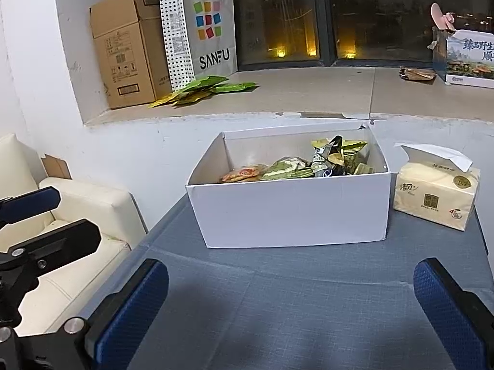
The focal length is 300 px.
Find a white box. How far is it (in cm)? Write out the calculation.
Pixel: (340, 209)
Edges: (187, 192), (391, 178)
Span in the image = √((391 − 187)² + (192 − 178)²) = 204 px
True span ≈ 28.0 cm
Depth = focal length × true span / span in the image = 300 × 28.0 / 204 = 41.2 cm
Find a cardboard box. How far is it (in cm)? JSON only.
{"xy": [125, 22], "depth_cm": 73.4}
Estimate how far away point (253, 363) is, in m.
0.282
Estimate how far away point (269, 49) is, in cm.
111.0
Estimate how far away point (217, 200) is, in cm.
40.5
